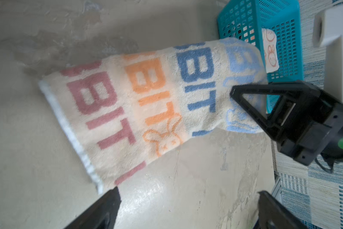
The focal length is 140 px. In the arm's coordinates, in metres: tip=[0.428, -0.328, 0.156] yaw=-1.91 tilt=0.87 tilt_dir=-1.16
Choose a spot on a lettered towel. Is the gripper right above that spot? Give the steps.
Lettered towel: pixel (146, 103)
Where the gripper would land: (124, 165)
Error right in the image ≈ 0.014 m
Error up in the image ≈ 0.072 m
Image right, in the arm's axes = (cos(yaw), sin(yaw)) = (cos(-1.91), sin(-1.91)) = (-0.333, -0.943)
Image up, in the arm's axes = (-sin(yaw), cos(yaw)) = (0.943, -0.333)
Move = error right × image right + error up × image up = 0.014 × (-0.333, -0.943) + 0.072 × (0.943, -0.333) = (0.063, -0.037) m
Target = tip + move = (0.428, -0.328) + (0.063, -0.037) = (0.491, -0.365) m
Length of the move = √(0.063² + (-0.037)²) = 0.073 m
Lined up (within 0.02 m)? 0.073 ≥ 0.02, so no
